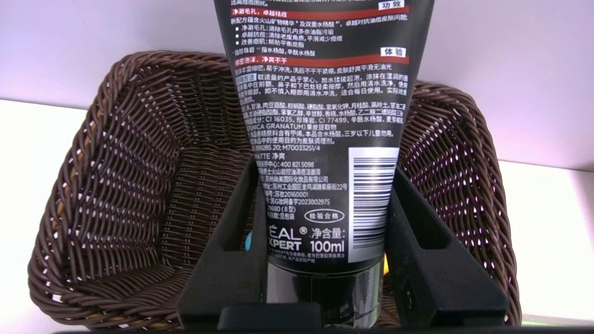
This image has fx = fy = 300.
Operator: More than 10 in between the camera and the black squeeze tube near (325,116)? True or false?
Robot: False.
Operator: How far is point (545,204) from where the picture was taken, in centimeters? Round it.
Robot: ~33 cm.
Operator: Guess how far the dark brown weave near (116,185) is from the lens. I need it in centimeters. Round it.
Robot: ~23 cm.
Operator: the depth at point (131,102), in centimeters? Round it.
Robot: ~24 cm.
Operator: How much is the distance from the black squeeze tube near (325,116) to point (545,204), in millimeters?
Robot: ~354 mm.
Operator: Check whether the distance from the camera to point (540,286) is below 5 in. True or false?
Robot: False.
